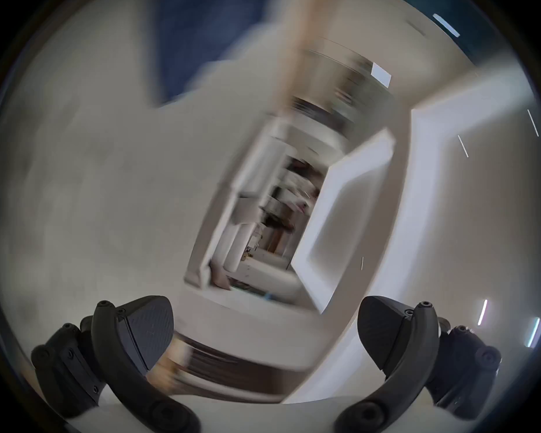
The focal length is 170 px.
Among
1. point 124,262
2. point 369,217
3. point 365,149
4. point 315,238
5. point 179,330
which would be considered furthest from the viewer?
point 315,238

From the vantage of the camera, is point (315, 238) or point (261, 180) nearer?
point (261, 180)

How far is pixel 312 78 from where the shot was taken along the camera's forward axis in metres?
2.960

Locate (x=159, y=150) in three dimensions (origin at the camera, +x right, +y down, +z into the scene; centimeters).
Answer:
(-31.6, -18.9, 38.1)

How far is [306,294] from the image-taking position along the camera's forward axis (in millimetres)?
3371

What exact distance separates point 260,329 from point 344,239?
2570 millimetres

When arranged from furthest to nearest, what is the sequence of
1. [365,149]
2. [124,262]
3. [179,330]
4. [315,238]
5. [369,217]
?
[315,238]
[365,149]
[369,217]
[179,330]
[124,262]

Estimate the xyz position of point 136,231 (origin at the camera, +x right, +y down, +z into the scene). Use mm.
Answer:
(-430, 47, 415)

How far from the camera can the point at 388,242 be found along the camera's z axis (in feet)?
5.627

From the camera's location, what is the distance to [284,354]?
1.789m

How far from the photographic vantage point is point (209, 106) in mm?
482

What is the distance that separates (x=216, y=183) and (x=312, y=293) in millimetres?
3069

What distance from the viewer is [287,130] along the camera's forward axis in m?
4.855

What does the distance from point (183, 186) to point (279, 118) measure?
2029mm

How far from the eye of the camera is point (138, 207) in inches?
15.44

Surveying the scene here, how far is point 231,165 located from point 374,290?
241.4 centimetres

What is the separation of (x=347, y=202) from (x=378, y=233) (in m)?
2.193

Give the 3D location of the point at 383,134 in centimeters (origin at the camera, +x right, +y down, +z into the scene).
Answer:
(244.0, -176.0, 272.6)

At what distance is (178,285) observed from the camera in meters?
0.986

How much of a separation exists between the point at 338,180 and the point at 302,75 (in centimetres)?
356.0

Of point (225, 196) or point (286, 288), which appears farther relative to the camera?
point (286, 288)

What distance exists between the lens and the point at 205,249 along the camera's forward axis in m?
1.883

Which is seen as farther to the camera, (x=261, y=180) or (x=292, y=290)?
(x=292, y=290)
